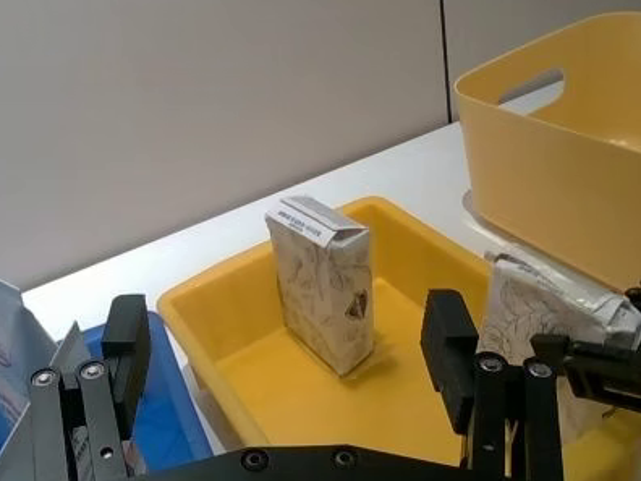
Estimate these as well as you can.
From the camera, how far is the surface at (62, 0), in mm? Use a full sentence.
The surface at (62, 0) lies at roughly 471 mm from the camera.

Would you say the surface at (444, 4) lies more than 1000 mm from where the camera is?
No.

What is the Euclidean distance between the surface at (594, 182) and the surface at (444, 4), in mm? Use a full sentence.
The Euclidean distance from the surface at (594, 182) to the surface at (444, 4) measures 322 mm.

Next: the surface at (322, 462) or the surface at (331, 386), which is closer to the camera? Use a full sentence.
Comparing the surface at (322, 462) and the surface at (331, 386), the smaller distance from the camera belongs to the surface at (322, 462).

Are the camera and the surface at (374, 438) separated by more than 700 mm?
No.

